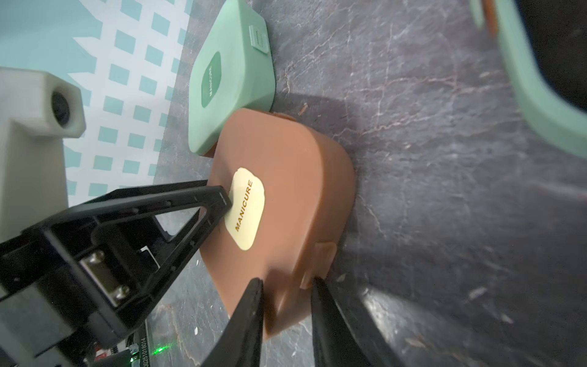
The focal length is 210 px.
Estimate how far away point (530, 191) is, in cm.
6.0
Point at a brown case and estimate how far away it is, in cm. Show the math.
Pixel: (300, 163)
Edge pixels: (241, 296), (302, 125)
Span in the image = √((302 − 241)² + (296 − 125)²) = 182 px
Real span ≈ 9.0 cm
Depth = focal length × real span / span in the image = 210 × 9.0 / 182 = 10.4 cm
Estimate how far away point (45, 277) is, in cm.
9.5
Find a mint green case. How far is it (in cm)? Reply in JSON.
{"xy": [233, 75], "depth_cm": 15.3}
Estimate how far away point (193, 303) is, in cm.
22.0
